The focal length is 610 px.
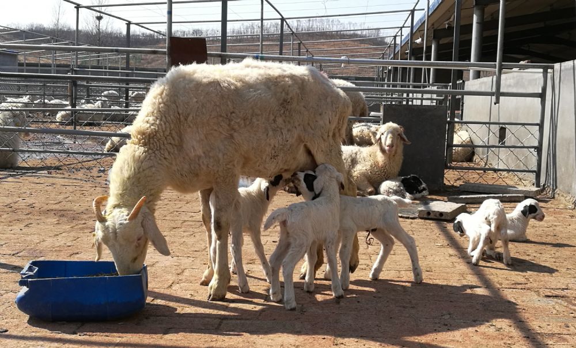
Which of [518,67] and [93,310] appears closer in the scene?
[93,310]

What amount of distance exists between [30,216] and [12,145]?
5271mm

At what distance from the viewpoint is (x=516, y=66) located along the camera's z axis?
31.8 feet

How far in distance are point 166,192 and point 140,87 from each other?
4112mm

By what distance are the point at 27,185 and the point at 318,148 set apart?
21.7 feet

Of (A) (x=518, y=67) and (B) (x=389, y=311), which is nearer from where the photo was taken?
(B) (x=389, y=311)

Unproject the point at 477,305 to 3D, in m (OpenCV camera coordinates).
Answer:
(1.52, 1.05, 4.90)

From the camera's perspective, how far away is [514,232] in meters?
7.09

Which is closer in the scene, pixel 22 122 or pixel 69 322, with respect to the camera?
pixel 69 322

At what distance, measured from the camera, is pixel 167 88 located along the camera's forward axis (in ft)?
16.9

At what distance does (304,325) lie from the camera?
4.34 meters

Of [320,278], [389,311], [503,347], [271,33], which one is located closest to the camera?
[503,347]

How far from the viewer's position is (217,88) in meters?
5.22

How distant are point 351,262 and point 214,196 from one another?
158 centimetres

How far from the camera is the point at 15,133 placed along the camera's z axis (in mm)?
12500

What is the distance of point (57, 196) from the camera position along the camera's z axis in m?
9.41

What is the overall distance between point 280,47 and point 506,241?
11179 mm

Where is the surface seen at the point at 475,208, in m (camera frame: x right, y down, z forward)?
(2.91, 0.53, 9.50)

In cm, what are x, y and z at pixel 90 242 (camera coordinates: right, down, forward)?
(-216, 75, 668)

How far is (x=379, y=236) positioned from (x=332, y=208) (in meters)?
0.84

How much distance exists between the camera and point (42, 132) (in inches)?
339

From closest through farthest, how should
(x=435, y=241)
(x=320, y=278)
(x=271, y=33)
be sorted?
(x=320, y=278) < (x=435, y=241) < (x=271, y=33)

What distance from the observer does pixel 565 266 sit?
20.2 feet
